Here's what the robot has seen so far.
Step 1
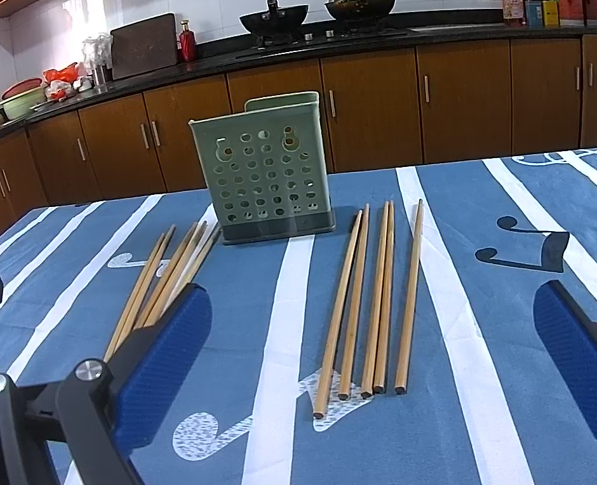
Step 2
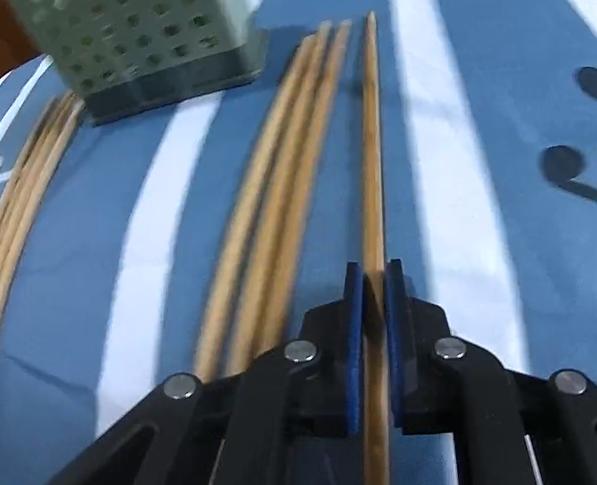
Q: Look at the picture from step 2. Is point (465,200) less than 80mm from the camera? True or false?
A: false
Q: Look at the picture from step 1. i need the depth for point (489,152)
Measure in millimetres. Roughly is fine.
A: 1525
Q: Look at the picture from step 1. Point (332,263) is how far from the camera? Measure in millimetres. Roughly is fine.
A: 376
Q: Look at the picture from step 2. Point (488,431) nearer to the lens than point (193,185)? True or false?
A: true
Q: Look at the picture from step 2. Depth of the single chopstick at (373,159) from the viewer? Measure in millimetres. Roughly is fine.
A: 154
